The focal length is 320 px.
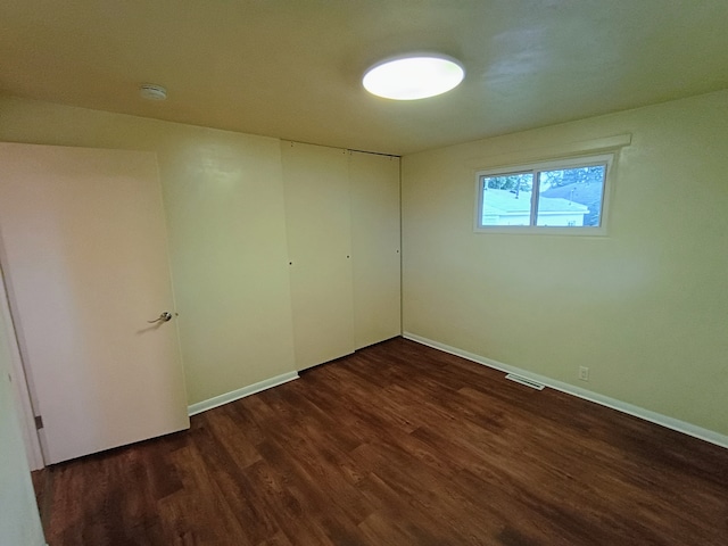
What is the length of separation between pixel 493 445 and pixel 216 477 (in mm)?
1886

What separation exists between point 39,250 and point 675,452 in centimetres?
433

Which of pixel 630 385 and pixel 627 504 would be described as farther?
pixel 630 385

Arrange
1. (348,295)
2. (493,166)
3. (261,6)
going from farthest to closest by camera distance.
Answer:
(348,295)
(493,166)
(261,6)

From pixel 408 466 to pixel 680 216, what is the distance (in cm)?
256

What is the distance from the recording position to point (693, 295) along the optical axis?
2.28 m

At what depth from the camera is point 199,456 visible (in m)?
2.28

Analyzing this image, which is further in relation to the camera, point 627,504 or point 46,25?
point 627,504

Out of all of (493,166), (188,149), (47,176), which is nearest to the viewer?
(47,176)

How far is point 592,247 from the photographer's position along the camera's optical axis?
270cm

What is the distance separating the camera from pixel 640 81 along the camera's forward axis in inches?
73.9

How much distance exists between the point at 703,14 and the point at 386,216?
3078mm

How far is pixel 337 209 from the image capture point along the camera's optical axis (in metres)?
3.62

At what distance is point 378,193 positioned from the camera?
4000mm

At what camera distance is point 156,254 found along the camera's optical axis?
2.33 meters

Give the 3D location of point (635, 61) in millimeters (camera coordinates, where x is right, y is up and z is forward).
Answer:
(1362, 1059, 1626)

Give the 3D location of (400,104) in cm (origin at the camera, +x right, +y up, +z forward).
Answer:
(24, 111, 212)

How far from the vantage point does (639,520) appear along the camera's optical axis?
5.62 ft

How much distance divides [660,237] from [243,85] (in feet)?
9.84

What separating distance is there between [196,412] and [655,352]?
3736 mm

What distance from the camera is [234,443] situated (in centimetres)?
241

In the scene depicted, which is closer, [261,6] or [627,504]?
[261,6]

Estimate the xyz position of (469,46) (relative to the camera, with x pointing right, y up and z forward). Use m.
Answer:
(0.47, 1.01, 1.44)
